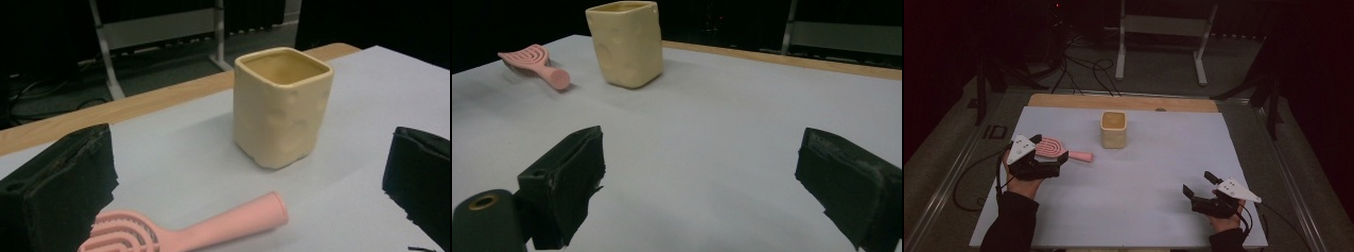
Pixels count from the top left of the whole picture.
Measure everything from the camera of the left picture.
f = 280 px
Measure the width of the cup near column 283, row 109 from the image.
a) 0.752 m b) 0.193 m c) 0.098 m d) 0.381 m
c
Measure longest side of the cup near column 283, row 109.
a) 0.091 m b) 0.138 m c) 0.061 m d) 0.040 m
b
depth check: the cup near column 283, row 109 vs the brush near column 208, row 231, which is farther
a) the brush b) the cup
b
